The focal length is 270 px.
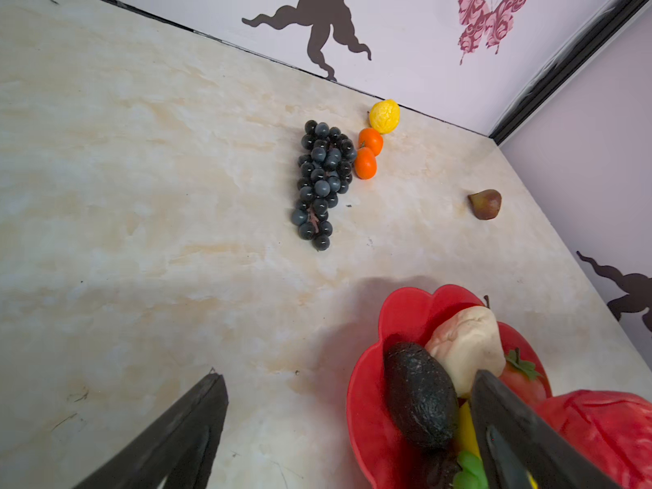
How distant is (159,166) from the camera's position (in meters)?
0.288

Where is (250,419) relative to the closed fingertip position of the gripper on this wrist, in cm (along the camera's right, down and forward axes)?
(-6.3, 7.5, 11.7)

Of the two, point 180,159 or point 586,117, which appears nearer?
point 180,159

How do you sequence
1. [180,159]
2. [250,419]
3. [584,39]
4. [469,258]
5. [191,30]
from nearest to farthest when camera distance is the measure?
[250,419]
[180,159]
[469,258]
[191,30]
[584,39]

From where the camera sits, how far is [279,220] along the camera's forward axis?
12.35 inches

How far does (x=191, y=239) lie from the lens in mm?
264

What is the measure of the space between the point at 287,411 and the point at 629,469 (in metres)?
0.209

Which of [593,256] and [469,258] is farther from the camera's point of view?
[593,256]

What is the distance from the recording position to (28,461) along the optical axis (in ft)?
0.548

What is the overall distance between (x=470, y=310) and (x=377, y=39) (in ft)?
1.683

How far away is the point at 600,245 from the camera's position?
1.937 ft

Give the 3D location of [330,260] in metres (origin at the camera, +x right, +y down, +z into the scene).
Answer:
(0.007, 0.016, 0.315)

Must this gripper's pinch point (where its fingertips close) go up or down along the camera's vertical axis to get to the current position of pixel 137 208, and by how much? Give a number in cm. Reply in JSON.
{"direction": "up", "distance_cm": 7.8}

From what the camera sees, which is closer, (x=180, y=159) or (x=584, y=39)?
(x=180, y=159)

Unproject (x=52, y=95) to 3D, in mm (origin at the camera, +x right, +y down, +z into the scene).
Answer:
(-265, -137, 281)

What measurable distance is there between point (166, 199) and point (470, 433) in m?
0.338

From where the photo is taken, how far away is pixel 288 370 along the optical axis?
24.0 centimetres

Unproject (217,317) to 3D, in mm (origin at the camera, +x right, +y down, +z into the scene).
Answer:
(-90, 57, 240)

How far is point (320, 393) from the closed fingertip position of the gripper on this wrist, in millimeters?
162

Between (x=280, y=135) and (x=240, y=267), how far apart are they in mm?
202

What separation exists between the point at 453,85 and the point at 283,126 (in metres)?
0.495

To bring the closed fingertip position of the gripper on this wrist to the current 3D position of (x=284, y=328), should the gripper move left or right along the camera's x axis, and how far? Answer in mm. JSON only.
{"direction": "left", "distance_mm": 44}

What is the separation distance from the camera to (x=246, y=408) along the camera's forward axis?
21.6 centimetres

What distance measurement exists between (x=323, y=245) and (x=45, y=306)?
218 mm

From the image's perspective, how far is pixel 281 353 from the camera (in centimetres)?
24.5

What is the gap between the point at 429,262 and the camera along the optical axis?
38.0cm

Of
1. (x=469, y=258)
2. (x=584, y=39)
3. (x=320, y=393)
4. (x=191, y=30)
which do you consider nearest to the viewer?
(x=320, y=393)
